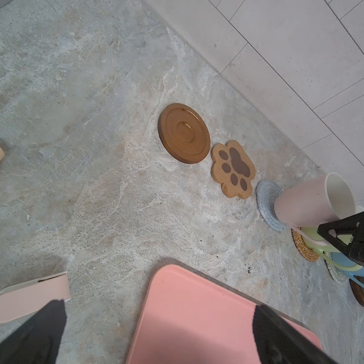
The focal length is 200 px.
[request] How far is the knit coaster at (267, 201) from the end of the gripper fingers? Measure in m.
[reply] Close to 0.412 metres.
